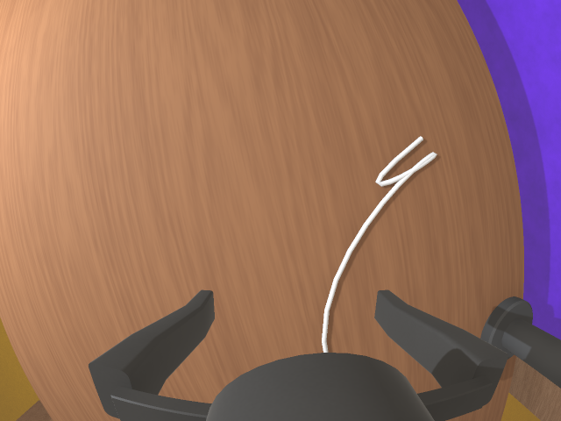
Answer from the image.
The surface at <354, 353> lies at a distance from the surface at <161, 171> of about 0.270 m.
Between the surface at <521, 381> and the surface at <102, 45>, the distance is 1.990 m.
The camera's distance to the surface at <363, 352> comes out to 0.258 m.
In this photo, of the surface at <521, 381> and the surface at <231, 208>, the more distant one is the surface at <521, 381>.
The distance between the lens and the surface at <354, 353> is 0.258 m.
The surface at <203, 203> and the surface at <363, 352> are 0.224 m apart.
